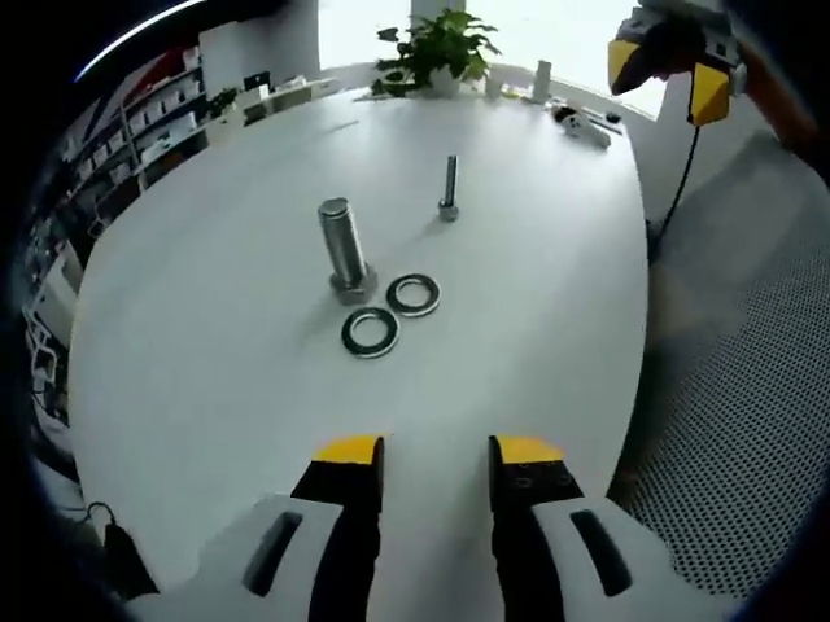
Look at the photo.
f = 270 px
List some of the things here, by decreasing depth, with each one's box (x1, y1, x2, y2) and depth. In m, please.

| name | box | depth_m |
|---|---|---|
| silver metal bolt | [438, 156, 459, 222] | 0.225 |
| metal washer | [386, 273, 441, 317] | 0.176 |
| silver metal bolt | [318, 197, 377, 305] | 0.167 |
| metal washer | [341, 307, 399, 359] | 0.157 |

